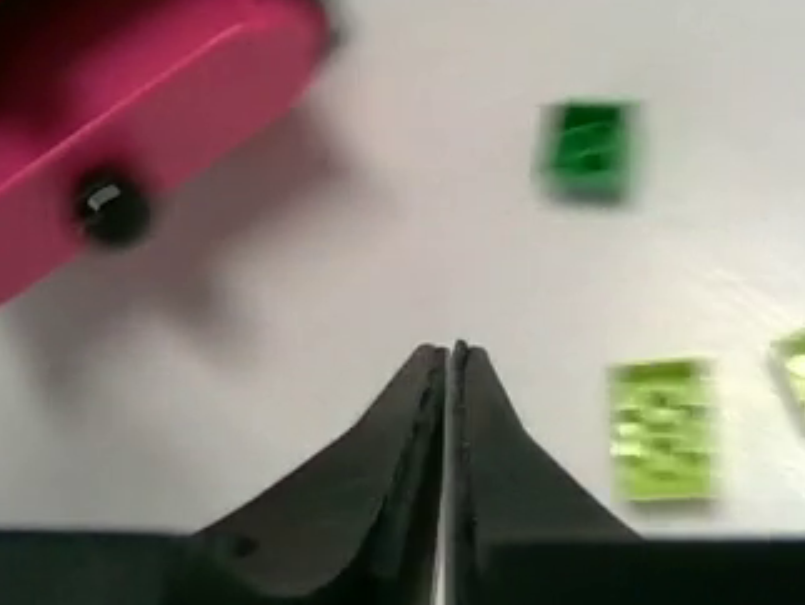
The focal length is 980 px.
[request] Would a leftward sideways sweep of the gripper, in the camera's view, be the direction that could clip the dark green square lego near [586, 133]?
[reply] No
[request] To move the round black knob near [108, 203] closer to the middle of the picture, which way would it have to go, right or left?
[reply] Right
[request] If the round black knob were pushed a little toward the left edge of the frame, would it get farther from the centre?
[reply] Yes
[request] If you counted objects on each side of the photo's vertical midline, which side's count, left or right, would include the dark green square lego near [586, 133]?
[reply] Right
